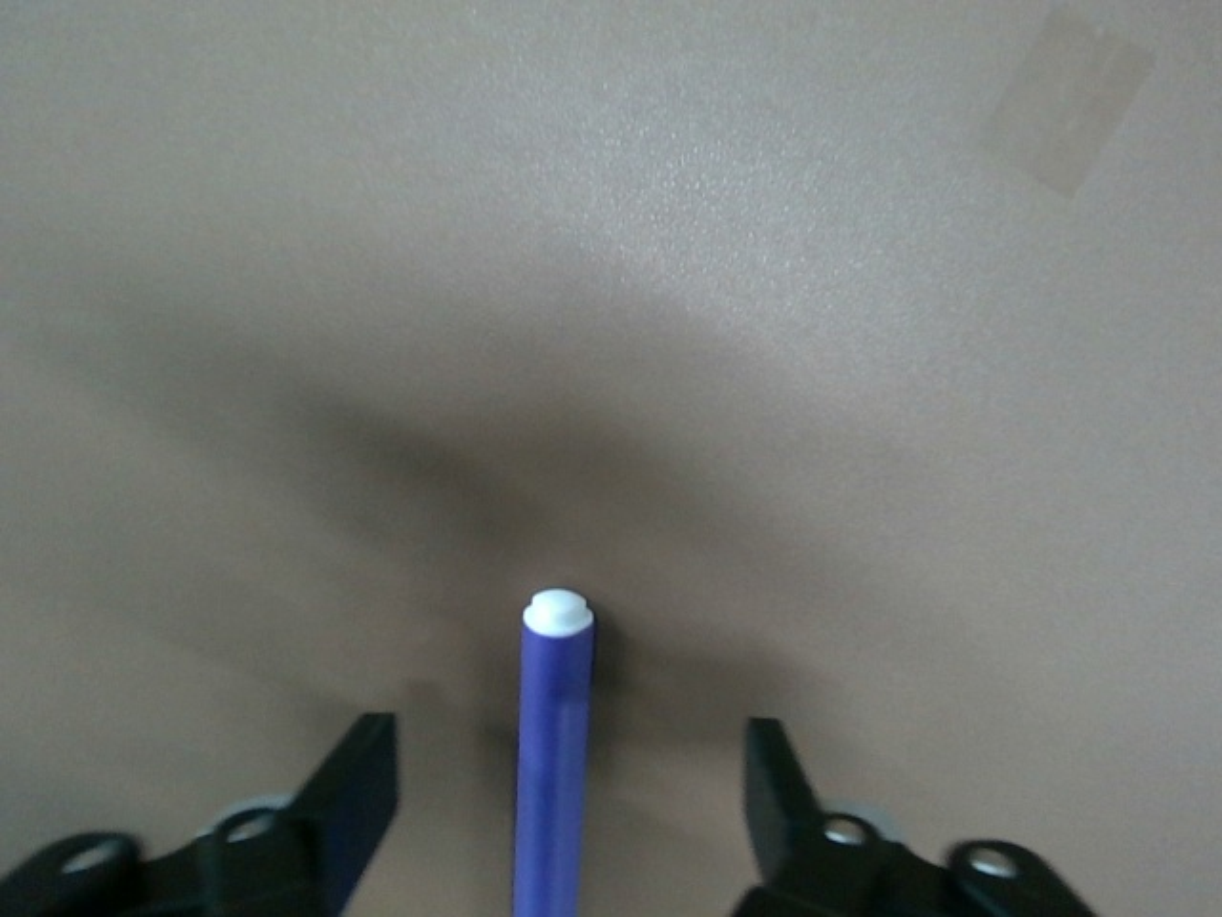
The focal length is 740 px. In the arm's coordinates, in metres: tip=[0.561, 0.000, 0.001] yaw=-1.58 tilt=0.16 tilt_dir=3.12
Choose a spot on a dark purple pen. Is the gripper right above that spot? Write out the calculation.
Dark purple pen: at (556, 753)
Where the gripper would land: (570, 746)
Offset right in the picture ~ -0.002 m
Offset up in the picture ~ 0.004 m
Picture right, in the arm's axes = (cos(yaw), sin(yaw)) = (cos(-1.58), sin(-1.58)) = (-0.009, -1.000)
Picture up, in the arm's axes = (-sin(yaw), cos(yaw)) = (1.000, -0.009)
Move = offset right * picture right + offset up * picture up = -0.002 * (-0.009, -1.000) + 0.004 * (1.000, -0.009) = (0.004, 0.002) m
Target = tip + move = (0.561, 0.000) + (0.004, 0.002) = (0.565, 0.002) m
Length of the move = sqrt(0.004**2 + 0.002**2) = 0.004 m
Lined up (within 0.02 m)? 0.004 < 0.02, so yes
